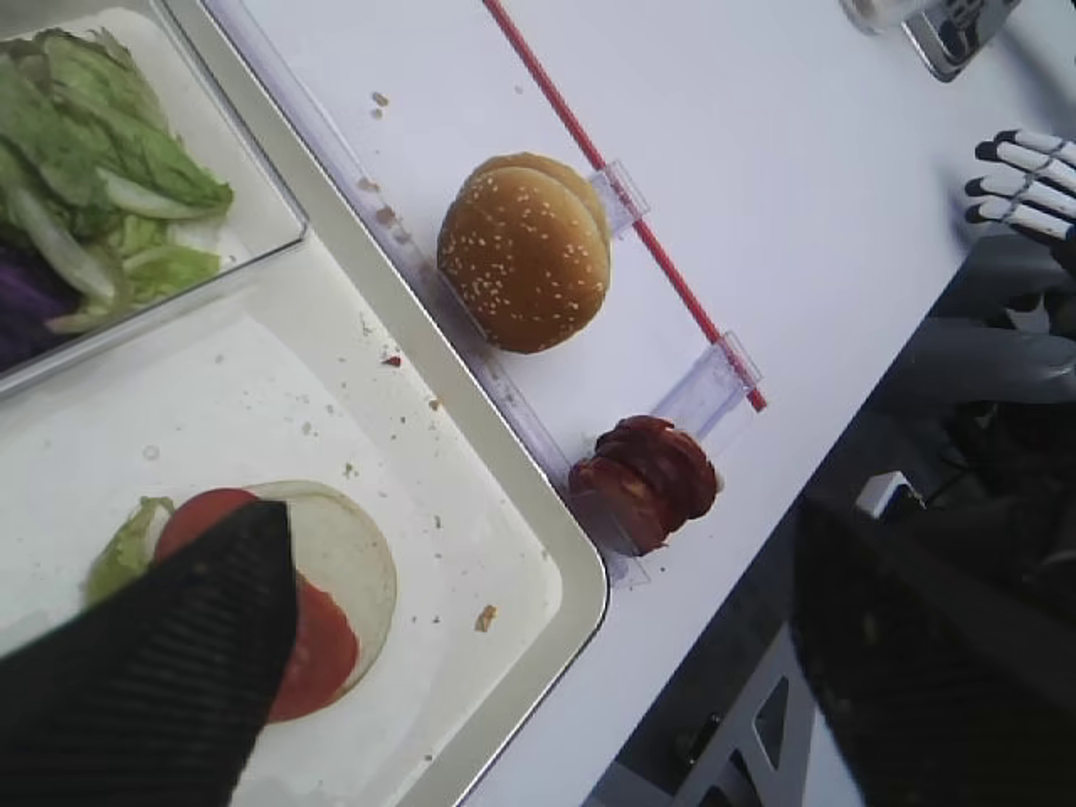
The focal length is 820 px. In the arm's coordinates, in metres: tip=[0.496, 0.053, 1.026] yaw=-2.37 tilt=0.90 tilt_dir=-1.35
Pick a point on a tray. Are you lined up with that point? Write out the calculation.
Tray: at (266, 385)
Going straight down, the gripper lands at: (182, 632)
Error right in the image ~ 0.019 m
Error up in the image ~ 0.100 m
Image right, in the arm's axes = (cos(yaw), sin(yaw)) = (cos(-2.37), sin(-2.37)) = (-0.717, -0.697)
Image up, in the arm's axes = (-sin(yaw), cos(yaw)) = (0.697, -0.717)
Move = error right * image right + error up * image up = 0.019 * (-0.717, -0.697) + 0.100 * (0.697, -0.717) = (0.056, -0.085) m
New position = tip + move = (0.496, 0.053) + (0.056, -0.085) = (0.552, -0.032) m
Distance to move = sqrt(0.056**2 + (-0.085)**2) = 0.102 m
Lined up (within 0.02 m)? 0.102 >= 0.02, so no
